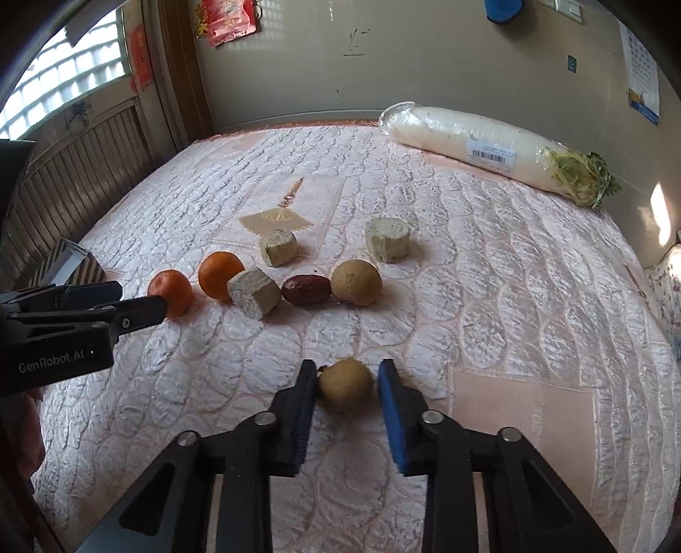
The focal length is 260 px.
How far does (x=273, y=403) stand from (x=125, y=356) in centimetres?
14.5

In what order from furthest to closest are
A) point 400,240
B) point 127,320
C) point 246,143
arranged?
1. point 246,143
2. point 400,240
3. point 127,320

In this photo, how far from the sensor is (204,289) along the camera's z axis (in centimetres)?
15.4

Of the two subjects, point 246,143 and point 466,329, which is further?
point 246,143

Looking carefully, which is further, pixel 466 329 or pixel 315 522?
pixel 466 329

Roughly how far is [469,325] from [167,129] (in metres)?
0.86

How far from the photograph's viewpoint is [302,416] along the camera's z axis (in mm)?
86

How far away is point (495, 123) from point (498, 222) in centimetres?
15.0

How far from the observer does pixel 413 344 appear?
0.14m

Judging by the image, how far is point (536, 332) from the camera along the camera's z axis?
13.1 centimetres

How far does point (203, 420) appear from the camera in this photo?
116 millimetres

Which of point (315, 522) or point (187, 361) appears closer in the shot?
point (315, 522)

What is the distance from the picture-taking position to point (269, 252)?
174 millimetres

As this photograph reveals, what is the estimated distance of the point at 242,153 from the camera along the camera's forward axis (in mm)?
360

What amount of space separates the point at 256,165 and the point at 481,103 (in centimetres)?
56.8

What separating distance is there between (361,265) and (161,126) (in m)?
0.78

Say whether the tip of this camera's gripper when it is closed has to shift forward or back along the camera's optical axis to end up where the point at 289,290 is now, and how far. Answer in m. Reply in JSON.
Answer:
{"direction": "forward", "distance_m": 0.021}

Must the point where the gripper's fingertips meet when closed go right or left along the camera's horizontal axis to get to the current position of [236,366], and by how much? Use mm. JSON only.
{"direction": "left", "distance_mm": 61}

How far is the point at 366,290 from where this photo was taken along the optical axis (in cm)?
14.3

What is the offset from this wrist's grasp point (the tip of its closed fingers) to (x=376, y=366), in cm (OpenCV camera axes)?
(1.7, -0.3, 0.2)

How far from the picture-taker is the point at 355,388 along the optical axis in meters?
0.11

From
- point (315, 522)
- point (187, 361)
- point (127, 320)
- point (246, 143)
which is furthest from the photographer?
point (246, 143)

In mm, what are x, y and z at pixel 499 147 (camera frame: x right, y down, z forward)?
(182, -179, 224)

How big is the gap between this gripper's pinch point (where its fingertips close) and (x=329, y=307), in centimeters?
4.5

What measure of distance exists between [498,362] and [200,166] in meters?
0.49

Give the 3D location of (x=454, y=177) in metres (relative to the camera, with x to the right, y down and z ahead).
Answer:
(0.128, -0.143, 0.255)

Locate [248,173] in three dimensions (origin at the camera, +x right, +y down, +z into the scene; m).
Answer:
(-0.122, -0.169, 0.299)
